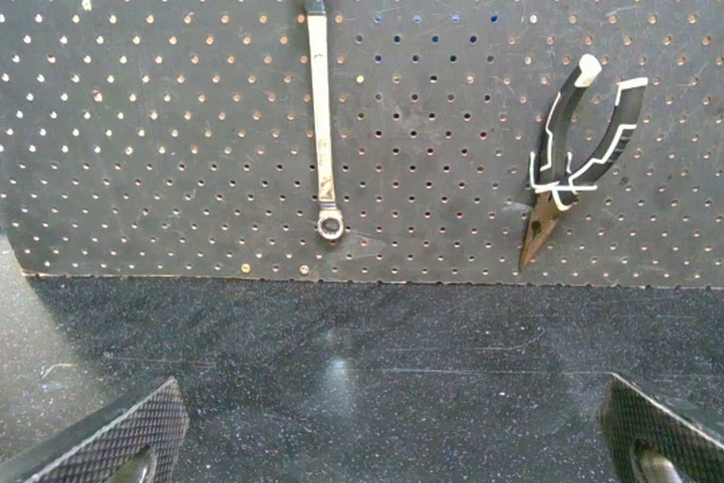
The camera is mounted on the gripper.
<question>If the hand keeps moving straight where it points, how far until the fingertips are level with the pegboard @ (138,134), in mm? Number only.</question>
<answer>252</answer>
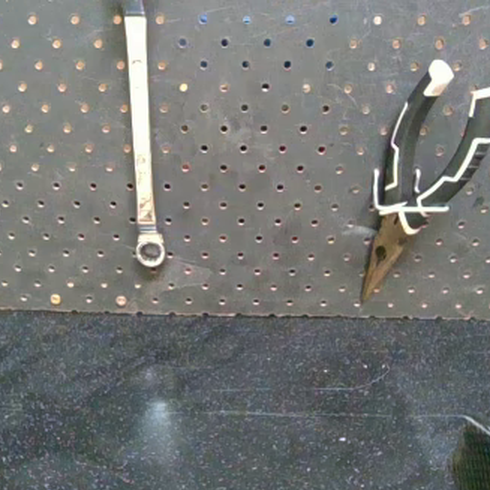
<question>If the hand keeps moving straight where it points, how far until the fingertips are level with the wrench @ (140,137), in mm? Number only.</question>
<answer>246</answer>
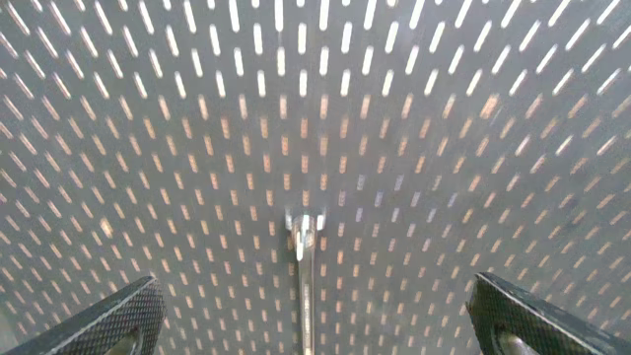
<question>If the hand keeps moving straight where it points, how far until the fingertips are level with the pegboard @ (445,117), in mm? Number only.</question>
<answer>129</answer>
